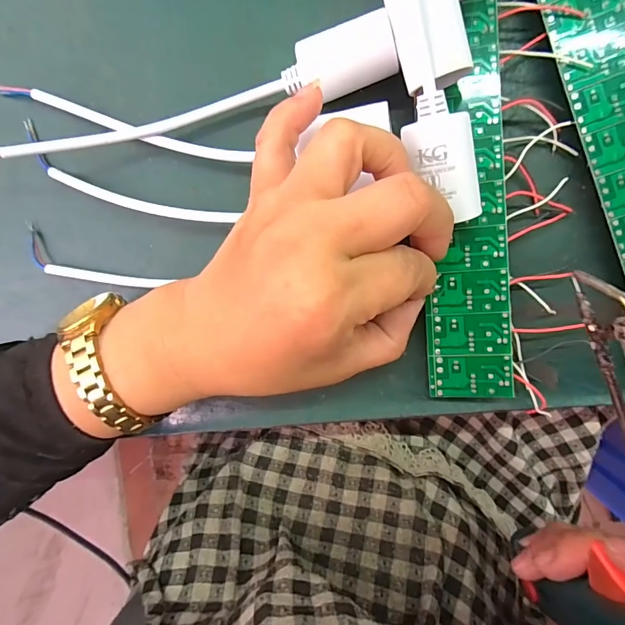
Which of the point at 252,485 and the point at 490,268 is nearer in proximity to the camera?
the point at 490,268

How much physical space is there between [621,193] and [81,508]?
1049 millimetres

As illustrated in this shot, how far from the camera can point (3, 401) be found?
172mm

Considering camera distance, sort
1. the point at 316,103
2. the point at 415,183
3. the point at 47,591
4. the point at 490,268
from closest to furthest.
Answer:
1. the point at 415,183
2. the point at 316,103
3. the point at 490,268
4. the point at 47,591

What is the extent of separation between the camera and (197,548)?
0.242 metres

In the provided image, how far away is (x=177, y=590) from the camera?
9.00 inches

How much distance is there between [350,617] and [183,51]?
0.274 metres

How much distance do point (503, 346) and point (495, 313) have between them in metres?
0.016

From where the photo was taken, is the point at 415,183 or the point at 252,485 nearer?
the point at 415,183

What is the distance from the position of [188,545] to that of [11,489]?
107mm

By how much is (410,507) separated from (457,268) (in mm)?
163

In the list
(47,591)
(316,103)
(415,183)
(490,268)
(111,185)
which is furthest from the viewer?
(47,591)

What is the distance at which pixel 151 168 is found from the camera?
0.689 feet

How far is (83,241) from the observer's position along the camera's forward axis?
21.8cm

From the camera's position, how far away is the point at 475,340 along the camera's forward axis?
188mm

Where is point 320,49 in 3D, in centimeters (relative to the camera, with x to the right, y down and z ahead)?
(0.4, -11.5, 16.9)

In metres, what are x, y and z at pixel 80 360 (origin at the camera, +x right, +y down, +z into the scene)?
(-0.095, 0.019, 0.169)

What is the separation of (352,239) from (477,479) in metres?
0.265

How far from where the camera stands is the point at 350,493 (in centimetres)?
26.9

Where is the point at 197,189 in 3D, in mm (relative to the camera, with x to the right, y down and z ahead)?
(-59, -64, 206)

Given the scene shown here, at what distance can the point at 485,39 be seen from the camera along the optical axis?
0.567 feet

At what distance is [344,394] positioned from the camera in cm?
21.4

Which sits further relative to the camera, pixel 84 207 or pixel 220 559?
pixel 220 559
